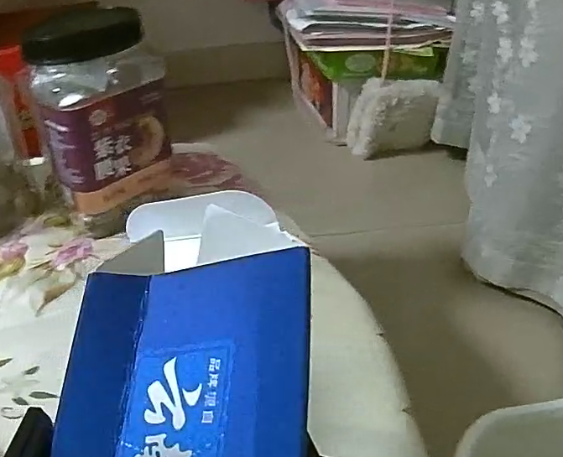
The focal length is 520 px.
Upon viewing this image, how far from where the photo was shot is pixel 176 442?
0.296ft

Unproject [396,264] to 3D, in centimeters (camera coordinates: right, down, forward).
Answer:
(17.6, 5.1, 77.5)

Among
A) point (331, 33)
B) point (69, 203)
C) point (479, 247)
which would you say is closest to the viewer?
point (69, 203)

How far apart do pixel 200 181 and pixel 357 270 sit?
369 mm

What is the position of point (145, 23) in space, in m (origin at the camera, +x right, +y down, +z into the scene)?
(-0.306, -0.506, 1.161)

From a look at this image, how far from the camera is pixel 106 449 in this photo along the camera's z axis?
0.297 ft

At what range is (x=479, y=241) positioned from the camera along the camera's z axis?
70.6 centimetres

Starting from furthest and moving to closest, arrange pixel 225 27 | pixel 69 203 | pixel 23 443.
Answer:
pixel 225 27
pixel 69 203
pixel 23 443

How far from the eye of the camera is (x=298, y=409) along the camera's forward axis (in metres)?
0.089

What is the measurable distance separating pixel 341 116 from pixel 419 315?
0.476 meters

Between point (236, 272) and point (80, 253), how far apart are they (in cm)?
30.3

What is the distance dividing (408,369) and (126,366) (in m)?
0.574

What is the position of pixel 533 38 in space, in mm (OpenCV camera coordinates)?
(300, -222, 521)

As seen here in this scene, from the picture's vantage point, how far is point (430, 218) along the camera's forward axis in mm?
866

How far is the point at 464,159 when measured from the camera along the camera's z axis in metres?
1.023

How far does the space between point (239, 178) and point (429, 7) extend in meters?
0.653

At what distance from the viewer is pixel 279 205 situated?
89.4cm

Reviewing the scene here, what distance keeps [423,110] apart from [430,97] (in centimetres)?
3.0

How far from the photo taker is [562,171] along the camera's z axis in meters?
0.571

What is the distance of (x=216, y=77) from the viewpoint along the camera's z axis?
130.2cm

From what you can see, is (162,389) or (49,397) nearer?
(162,389)

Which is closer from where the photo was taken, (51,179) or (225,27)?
(51,179)

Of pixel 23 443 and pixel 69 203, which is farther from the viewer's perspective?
pixel 69 203
